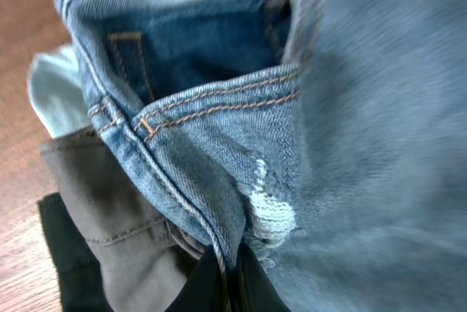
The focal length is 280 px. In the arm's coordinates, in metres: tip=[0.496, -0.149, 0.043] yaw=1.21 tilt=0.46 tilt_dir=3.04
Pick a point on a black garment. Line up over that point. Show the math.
Black garment: at (83, 277)
Spot straight below the gripper: (239, 222)
Gap right in the picture: about -0.072 m
Gap up in the picture: about -0.023 m
Picture right, in the arm's axes = (cos(yaw), sin(yaw)) = (cos(1.21), sin(1.21)) = (0.353, 0.936)
Picture up, in the arm's axes = (-sin(yaw), cos(yaw)) = (-0.936, 0.353)
Move = gap right * picture right + gap up * picture up = -0.072 * (0.353, 0.936) + (-0.023) * (-0.936, 0.353) = (-0.004, -0.076) m
Target = tip + move = (0.496, -0.149) + (-0.004, -0.076) = (0.492, -0.225) m
Distance to move = sqrt((-0.004)^2 + (-0.076)^2) = 0.076 m
Lined up before the move (within 0.02 m)? 0.076 >= 0.02, so no
